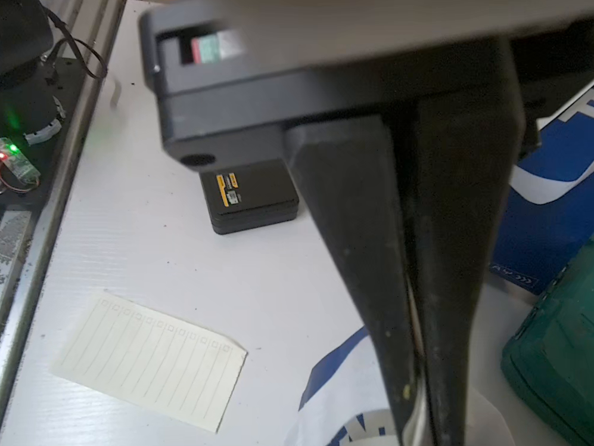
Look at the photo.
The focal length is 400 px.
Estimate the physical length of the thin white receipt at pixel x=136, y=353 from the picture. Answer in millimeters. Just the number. 140
